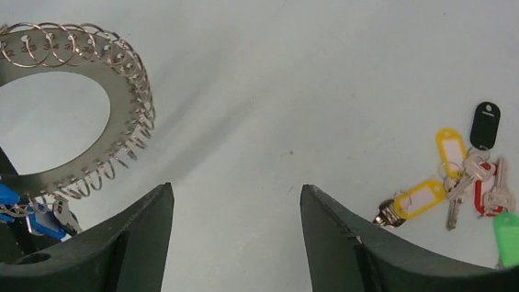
- Is the yellow-tagged key at x=425, y=196 less or more of a hazard to an arm working on the right side of the view than to one on the left?
- more
- If a divider were set up midway between the green tag at x=509, y=228 and the yellow-tagged key at x=425, y=196, which compartment would the yellow-tagged key at x=425, y=196 end up in, from the camera's view: right or left?
- left
- If the camera turned away from the black tag at x=487, y=116 by mistake, from which edge of the view would the black tag at x=487, y=116 leave, right or left?
- right
